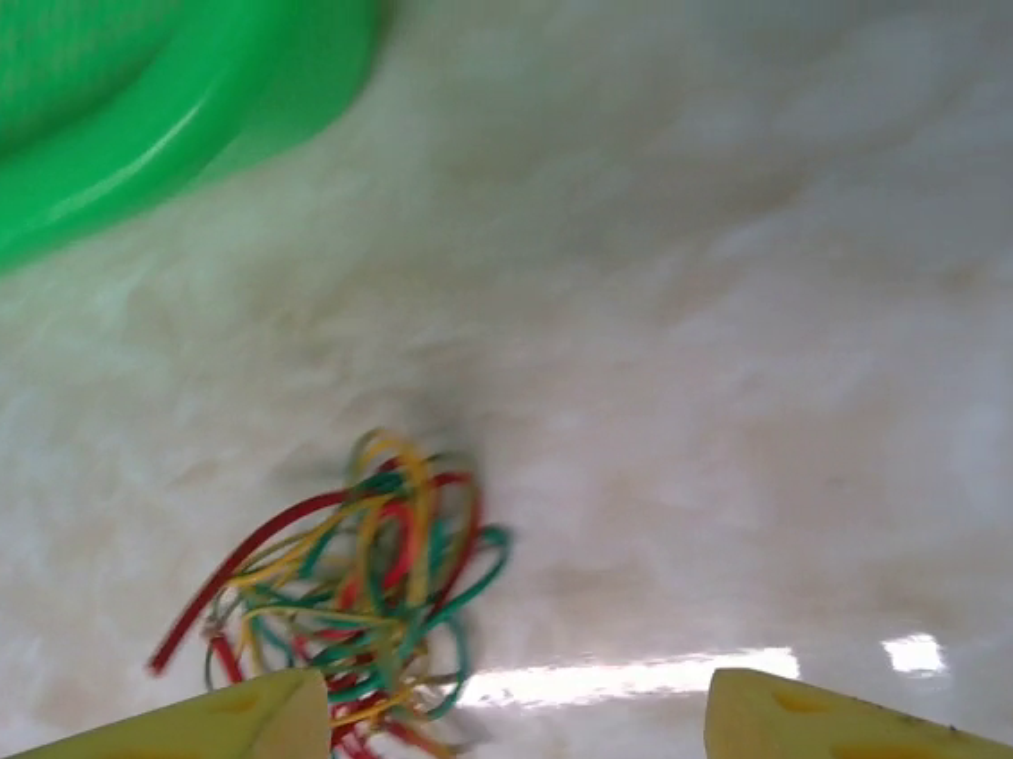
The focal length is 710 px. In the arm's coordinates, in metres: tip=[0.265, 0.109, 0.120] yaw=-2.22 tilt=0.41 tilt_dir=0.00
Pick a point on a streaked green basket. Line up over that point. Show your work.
Streaked green basket: at (38, 162)
Spot straight below the gripper: (615, 513)
Error right in the image ≈ -0.087 m
Error up in the image ≈ 0.077 m
Image right, in the arm's axes = (cos(yaw), sin(yaw)) = (cos(-2.22), sin(-2.22)) = (-0.605, -0.797)
Image up, in the arm's axes = (-sin(yaw), cos(yaw)) = (0.797, -0.605)
Move = error right × image right + error up × image up = -0.087 × (-0.605, -0.797) + 0.077 × (0.797, -0.605) = (0.114, 0.023) m
Target = tip + move = (0.265, 0.109) + (0.114, 0.023) = (0.379, 0.132) m
Distance to move = √(0.114² + 0.023²) = 0.116 m
Lined up already (within 0.02 m)? 0.116 ≥ 0.02, so no
